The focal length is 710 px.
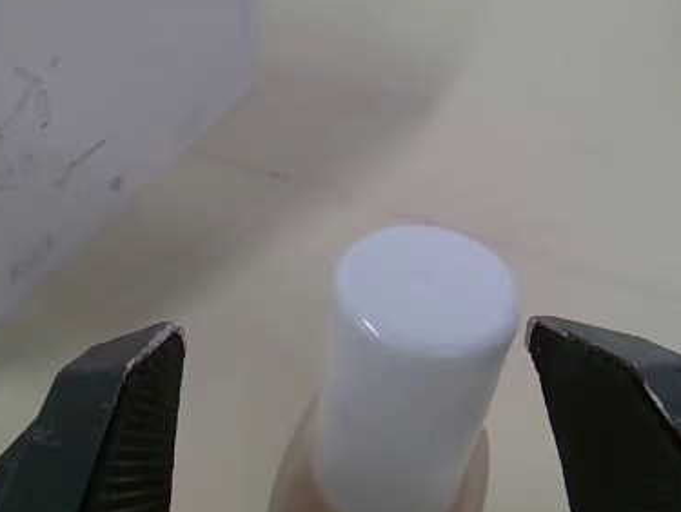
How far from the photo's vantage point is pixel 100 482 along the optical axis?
6.2 centimetres

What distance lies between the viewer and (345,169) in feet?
0.967

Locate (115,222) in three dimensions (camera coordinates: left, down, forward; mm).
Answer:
(82, -12, 257)

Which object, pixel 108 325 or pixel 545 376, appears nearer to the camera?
pixel 545 376

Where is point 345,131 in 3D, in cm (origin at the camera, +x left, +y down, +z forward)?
(-0.2, -5.4, 31.6)

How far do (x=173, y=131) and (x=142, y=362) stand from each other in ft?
0.691

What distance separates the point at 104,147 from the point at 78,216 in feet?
0.081

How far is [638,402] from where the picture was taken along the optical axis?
74 mm

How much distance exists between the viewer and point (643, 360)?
0.077 meters

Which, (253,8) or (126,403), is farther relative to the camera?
(253,8)

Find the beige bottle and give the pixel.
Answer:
[384, 465]

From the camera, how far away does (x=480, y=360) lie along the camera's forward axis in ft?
0.302

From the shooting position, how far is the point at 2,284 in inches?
8.33

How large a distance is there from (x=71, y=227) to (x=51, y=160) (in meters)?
0.030

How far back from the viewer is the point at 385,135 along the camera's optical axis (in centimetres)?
31.7

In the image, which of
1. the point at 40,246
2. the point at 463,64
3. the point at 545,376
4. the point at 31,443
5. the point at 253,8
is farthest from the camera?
the point at 463,64

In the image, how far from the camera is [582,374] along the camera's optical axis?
8.7cm
